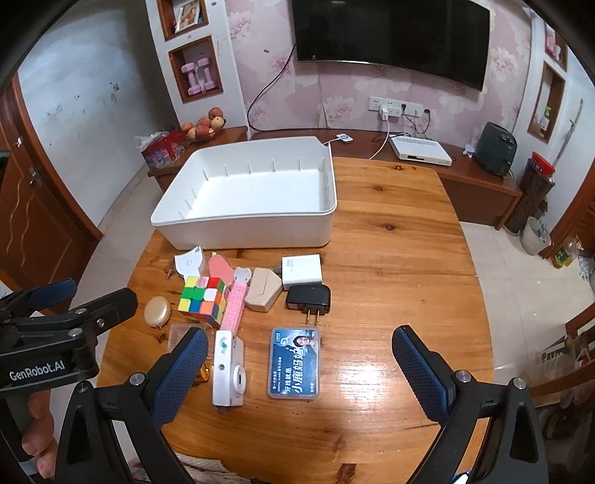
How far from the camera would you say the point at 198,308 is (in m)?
0.271

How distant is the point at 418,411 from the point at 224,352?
10.01 inches

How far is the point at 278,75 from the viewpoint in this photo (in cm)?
95.9

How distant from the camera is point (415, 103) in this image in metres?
0.980

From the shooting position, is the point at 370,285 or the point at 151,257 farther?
the point at 151,257

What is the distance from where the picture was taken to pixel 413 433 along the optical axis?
205 millimetres

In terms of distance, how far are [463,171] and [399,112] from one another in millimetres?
498

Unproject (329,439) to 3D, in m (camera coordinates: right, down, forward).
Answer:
(0.035, 0.213, 0.216)

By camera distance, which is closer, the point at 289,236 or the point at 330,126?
the point at 289,236

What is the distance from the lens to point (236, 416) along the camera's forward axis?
0.782 ft

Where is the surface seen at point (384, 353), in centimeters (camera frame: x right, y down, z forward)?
(11.1, 11.9, 27.4)

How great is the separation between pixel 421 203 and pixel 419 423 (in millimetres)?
407

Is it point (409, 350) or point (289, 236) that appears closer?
point (409, 350)

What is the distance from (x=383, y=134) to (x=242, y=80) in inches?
35.93

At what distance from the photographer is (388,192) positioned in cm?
44.9

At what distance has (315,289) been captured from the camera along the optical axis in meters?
0.310

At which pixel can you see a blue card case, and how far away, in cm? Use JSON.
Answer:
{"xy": [296, 363], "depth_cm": 24.8}

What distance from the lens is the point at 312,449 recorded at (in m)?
0.210
